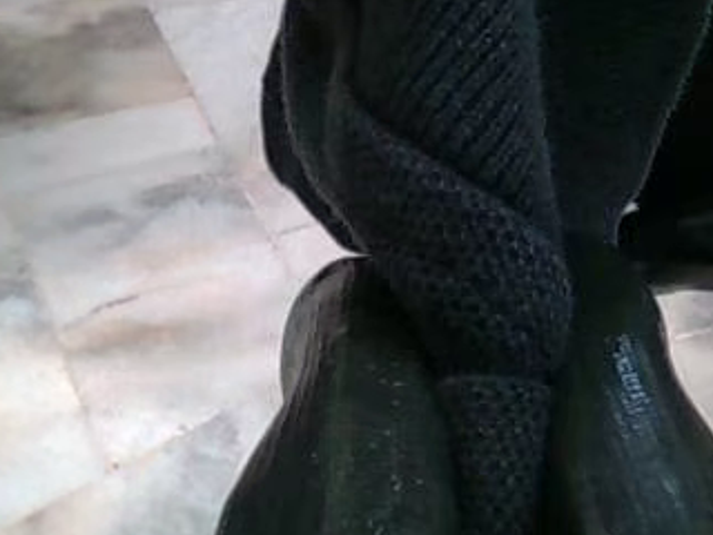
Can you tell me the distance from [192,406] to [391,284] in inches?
37.85

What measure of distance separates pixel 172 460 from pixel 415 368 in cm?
94.2

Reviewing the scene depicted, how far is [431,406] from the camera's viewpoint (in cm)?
6.5

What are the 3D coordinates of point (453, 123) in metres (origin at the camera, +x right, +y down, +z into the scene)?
(0.007, -0.011, 0.066)

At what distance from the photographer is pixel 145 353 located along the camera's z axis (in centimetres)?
104.6

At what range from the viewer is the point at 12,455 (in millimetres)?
981

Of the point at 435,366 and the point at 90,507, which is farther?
the point at 90,507

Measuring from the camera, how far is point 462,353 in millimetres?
66

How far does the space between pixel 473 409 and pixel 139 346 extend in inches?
40.35

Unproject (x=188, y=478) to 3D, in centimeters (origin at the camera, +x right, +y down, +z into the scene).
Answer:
(-17.4, 21.9, 95.4)

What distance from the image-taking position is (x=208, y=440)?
3.208 feet

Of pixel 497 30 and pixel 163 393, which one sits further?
pixel 163 393

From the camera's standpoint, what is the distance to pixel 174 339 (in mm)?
1056

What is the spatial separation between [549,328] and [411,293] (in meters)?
0.011

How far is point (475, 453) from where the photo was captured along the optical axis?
63 millimetres

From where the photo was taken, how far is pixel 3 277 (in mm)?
1128

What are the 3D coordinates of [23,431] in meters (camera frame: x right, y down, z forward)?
(-0.360, 0.177, 0.998)

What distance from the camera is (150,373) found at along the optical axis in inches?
40.60

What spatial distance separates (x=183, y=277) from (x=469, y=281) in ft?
3.497
